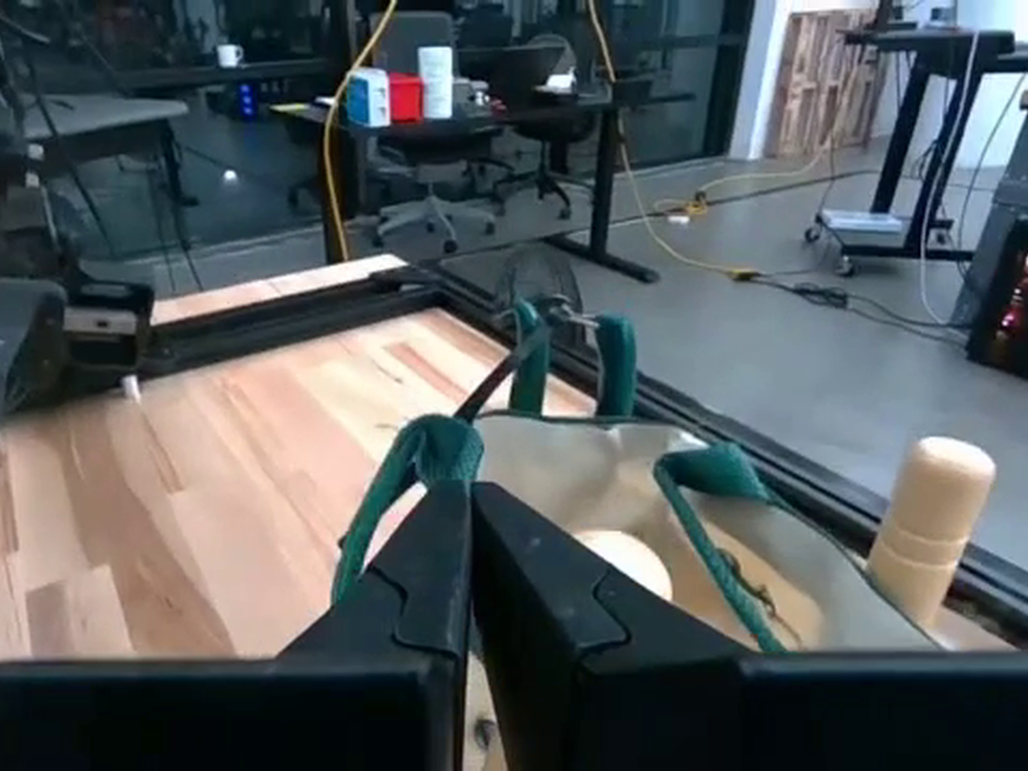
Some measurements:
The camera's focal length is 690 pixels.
Measure the wooden handle located at column 947, row 470 for me, longest side. [meters] 0.042
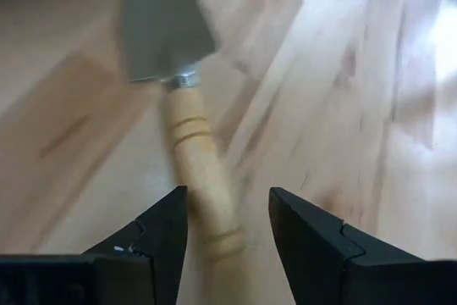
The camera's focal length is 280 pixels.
Measure the wooden tool handle located at column 200, row 169 for me, longest side. [meters] 0.082
